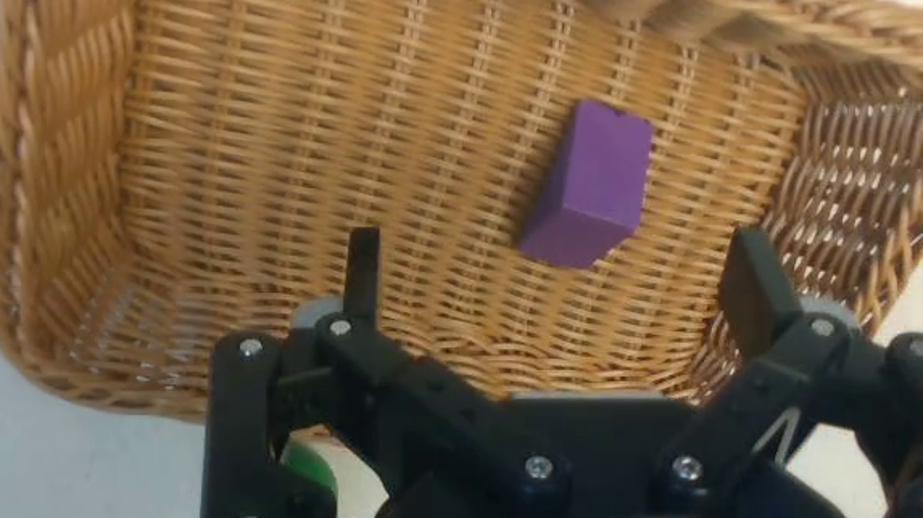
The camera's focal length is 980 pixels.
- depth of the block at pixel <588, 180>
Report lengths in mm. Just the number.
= 335
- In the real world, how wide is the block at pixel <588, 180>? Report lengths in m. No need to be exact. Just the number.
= 0.04
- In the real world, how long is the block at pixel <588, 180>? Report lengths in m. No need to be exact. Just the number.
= 0.06
